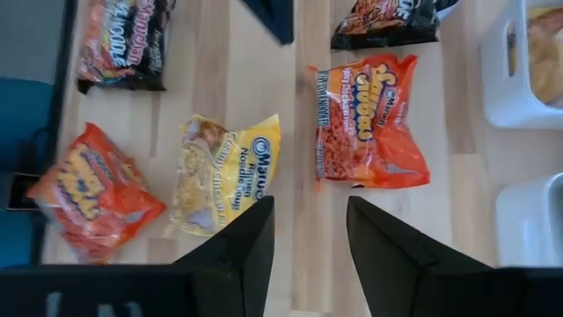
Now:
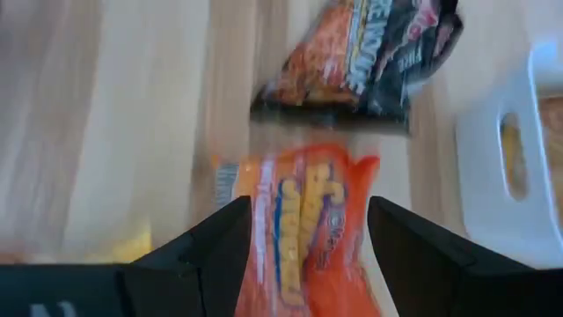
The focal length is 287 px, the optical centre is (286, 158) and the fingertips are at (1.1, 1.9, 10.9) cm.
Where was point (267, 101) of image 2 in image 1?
[342, 34]
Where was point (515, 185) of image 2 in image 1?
[511, 67]
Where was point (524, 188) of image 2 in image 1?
[514, 68]
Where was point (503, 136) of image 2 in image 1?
[510, 46]
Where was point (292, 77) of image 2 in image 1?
[359, 15]
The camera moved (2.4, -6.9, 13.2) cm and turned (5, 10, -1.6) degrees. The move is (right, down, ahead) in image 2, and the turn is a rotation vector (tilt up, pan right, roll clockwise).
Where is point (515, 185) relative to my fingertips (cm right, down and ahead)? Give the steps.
In image 1: (511, 67)
Lens distortion: small
With the camera's turn undone = (511, 67) rotated by (-5, -10, 1.6) degrees = (437, 107)
Disparity in x = 437 - 515 = -78 px
Pixels from centre = 437 - 286 = 151 px
Depth = (focal length · move right - pixels from centre · move ahead) / disparity = (287 · 2.4 - 151 · 13.2) / (-78) = (688.8 - 1993.2) / (-78) = -1304.4 / (-78) = 16.7 cm
Right of the camera ≈ 13.5 cm
Down from the camera ≈ 1.6 cm
From the fingertips = (right, down, depth) - fingertips = (13.5, 1.6, 16.7) - (1.1, 1.9, 10.9) = (12.4, -0.3, 5.8) cm
Between the fingers? no
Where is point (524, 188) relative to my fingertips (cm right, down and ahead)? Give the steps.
In image 1: (514, 68)
Lens distortion: small
With the camera's turn undone = (514, 68) rotated by (-5, -10, 1.6) degrees = (440, 108)
Disparity in x = 440 - 524 = -84 px
Pixels from centre = 440 - 286 = 154 px
Depth = (focal length · move right - pixels from centre · move ahead) / disparity = (287 · 2.4 - 154 · 13.2) / (-84) = (688.8 - 2032.8) / (-84) = -1344 / (-84) = 16.0 cm
Right of the camera = (x - centre x) · depth / focal length = (524 - 286) · 16.0 / 287 = 13.3 cm
Down from the camera = (y - centre y) · depth / focal length = (188 - 158) · 16.0 / 287 = 1.7 cm
From the fingertips = (right, down, depth) - fingertips = (13.3, 1.7, 16.0) - (1.1, 1.9, 10.9) = (12.2, -0.2, 5.1) cm
Between the fingers? no
